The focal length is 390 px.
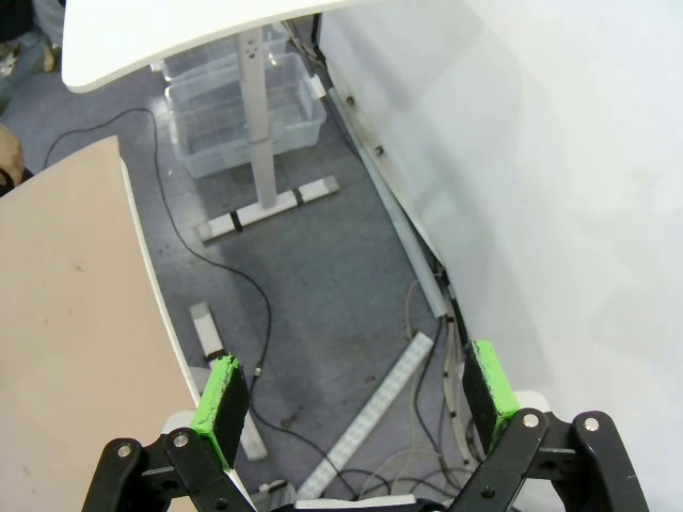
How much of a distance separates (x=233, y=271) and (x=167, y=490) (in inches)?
46.40

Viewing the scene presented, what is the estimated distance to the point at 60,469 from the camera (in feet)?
0.87

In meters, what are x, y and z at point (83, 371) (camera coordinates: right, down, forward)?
(-0.244, 0.102, 0.299)

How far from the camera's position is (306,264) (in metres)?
1.26

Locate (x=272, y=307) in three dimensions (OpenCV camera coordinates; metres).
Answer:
(-0.220, 0.139, 1.206)

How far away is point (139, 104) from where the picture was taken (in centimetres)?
139.2

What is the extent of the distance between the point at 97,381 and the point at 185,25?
449 millimetres

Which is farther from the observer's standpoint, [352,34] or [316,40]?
[316,40]

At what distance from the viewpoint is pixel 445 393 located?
1203 mm

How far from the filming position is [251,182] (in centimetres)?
132.6

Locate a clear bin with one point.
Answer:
[215,120]

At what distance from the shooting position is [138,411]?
29.9cm

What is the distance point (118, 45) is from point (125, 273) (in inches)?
12.73

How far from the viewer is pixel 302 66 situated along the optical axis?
128.8cm

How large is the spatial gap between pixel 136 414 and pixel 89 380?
5.8cm

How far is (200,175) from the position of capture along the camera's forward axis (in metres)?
1.27

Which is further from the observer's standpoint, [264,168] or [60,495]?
[264,168]

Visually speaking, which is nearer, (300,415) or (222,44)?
(300,415)
